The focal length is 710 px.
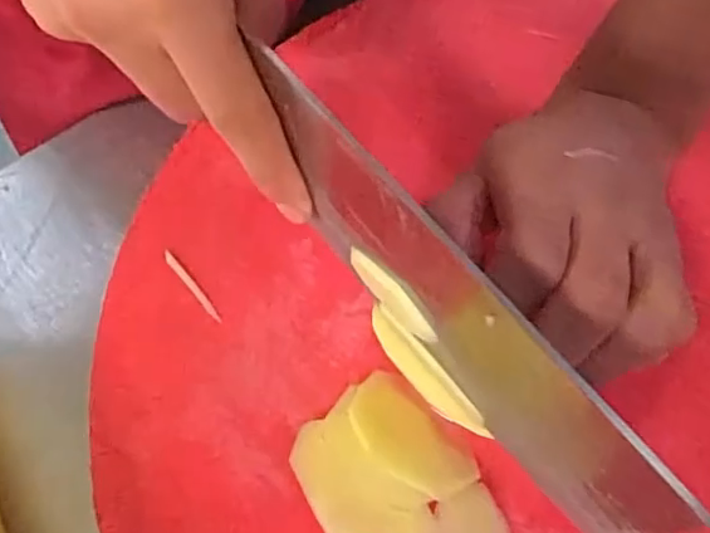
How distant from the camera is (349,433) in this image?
0.892 ft

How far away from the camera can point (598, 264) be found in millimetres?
218

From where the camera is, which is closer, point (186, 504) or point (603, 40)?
point (186, 504)

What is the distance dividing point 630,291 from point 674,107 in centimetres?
11.4

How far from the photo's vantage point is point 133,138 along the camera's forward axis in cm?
40.9

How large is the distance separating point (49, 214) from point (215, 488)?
19.5 cm

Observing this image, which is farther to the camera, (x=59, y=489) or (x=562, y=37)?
(x=562, y=37)

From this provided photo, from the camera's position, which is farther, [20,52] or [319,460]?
[20,52]

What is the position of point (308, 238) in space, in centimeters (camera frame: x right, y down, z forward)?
(-2.2, -1.3, 33.0)

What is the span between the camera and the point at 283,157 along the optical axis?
246 mm

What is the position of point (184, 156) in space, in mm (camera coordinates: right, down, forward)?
(-85, -55, 355)

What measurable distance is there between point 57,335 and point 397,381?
18.0 centimetres

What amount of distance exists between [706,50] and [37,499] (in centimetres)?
34.5

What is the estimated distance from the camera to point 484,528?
0.870 feet

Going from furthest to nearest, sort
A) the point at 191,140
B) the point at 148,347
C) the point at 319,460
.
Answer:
the point at 191,140
the point at 148,347
the point at 319,460

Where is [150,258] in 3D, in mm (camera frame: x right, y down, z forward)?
(-94, -4, 327)

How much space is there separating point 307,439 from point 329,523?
3.2 cm

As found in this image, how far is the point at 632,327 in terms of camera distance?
0.21 m

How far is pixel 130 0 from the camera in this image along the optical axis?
7.94 inches

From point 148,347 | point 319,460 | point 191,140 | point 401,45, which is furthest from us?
point 401,45

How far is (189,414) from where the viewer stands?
290mm

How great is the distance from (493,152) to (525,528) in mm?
142

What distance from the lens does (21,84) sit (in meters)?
0.46
